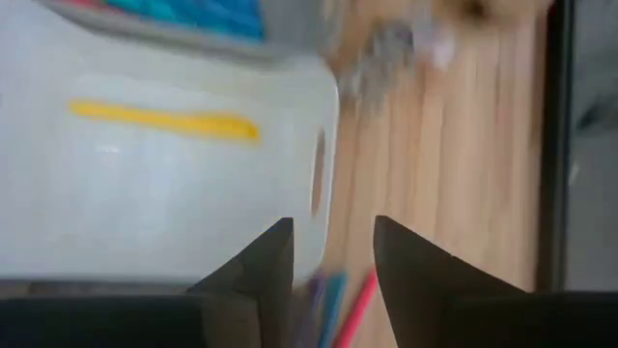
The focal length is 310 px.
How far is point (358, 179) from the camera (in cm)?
28.9
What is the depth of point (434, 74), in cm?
31.8
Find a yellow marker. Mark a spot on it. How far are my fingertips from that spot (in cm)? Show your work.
Where the fingertips would meet: at (336, 229), depth ≈ 10.9 cm
Yellow marker: at (224, 125), depth ≈ 25.4 cm
Ahead = object depth - fingertip depth = 25.4 - 10.9 = 14.5 cm
Right of the fingertips ≈ -7.7 cm
Down from the fingertips ≈ -6.0 cm
Total distance = √(ahead² + right² + down²) = √(14.5² + (-7.7)² + (-6.0)²) = 17.5 cm
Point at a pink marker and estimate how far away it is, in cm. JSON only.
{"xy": [363, 300], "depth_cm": 28.4}
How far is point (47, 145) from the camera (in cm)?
21.9
